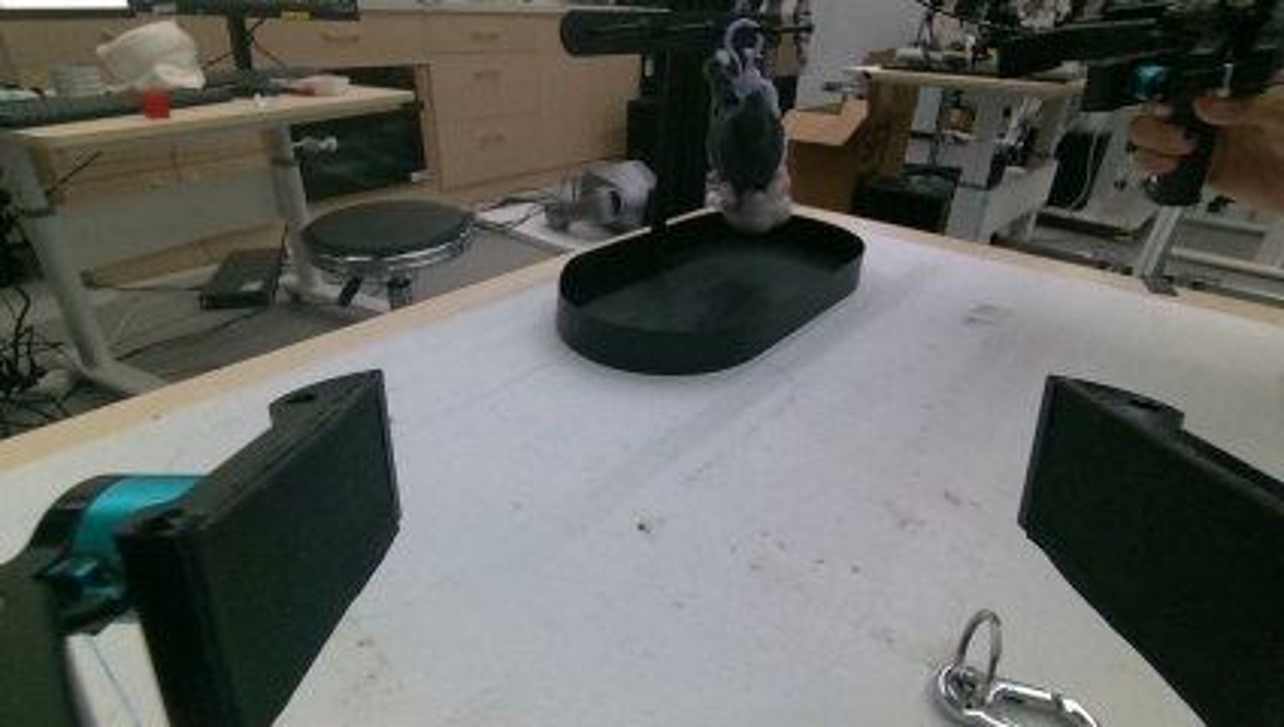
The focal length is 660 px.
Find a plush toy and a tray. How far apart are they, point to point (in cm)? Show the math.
Plush toy: pixel (746, 131), depth ≈ 47.3 cm
Tray: pixel (682, 298), depth ≈ 50.0 cm
Offset in the image plane ≈ 12.5 cm
Depth offset = 50.0 - 47.3 = 2.7 cm
Distance = √(offset in the image plane² + depth offset²) = √(12.5² + 2.7²) = 12.8 cm
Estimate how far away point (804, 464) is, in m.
0.324
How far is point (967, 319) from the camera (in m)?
0.484
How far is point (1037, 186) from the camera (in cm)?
242.6
